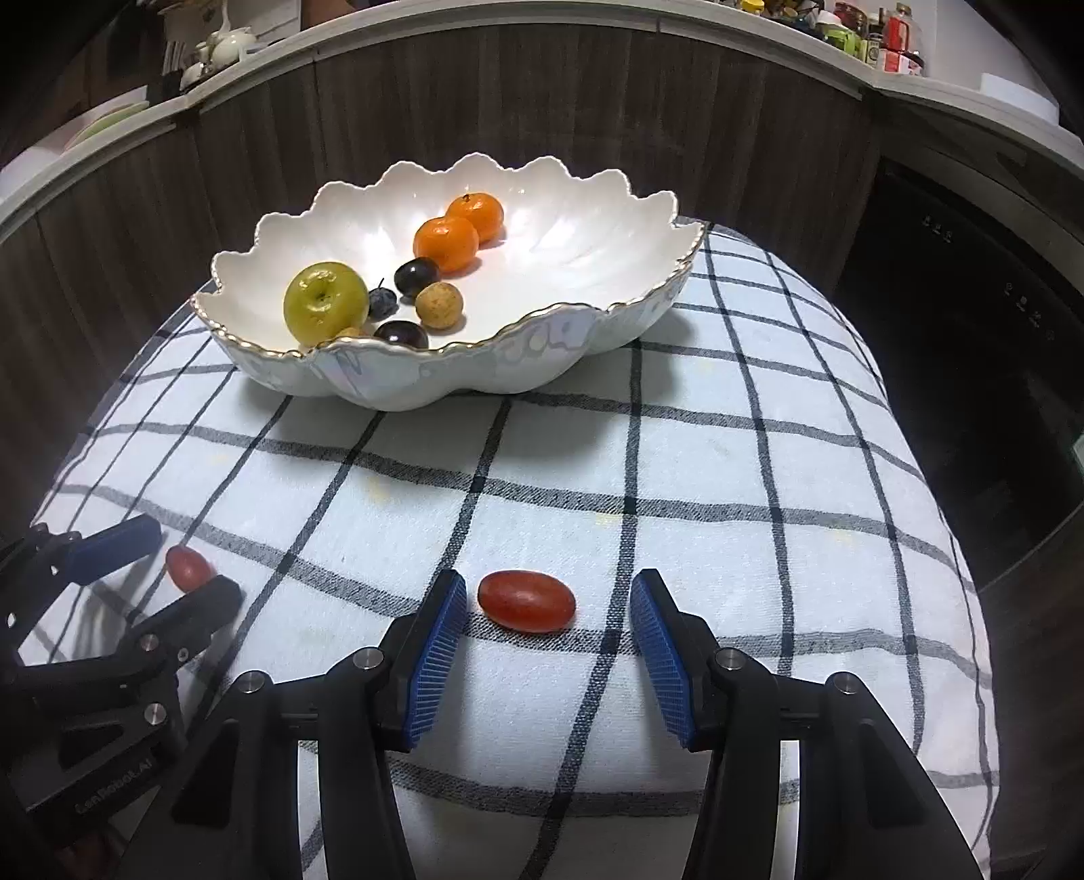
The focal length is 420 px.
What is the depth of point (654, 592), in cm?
10.0
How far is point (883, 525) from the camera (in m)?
0.137
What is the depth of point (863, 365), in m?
0.220
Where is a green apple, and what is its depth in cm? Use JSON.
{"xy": [325, 300], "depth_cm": 17.0}
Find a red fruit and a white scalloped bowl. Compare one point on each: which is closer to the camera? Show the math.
Red fruit: at (517, 600), depth ≈ 11.6 cm
White scalloped bowl: at (589, 264), depth ≈ 25.2 cm
Compare the depths: 11.6 < 25.2
Answer: red fruit
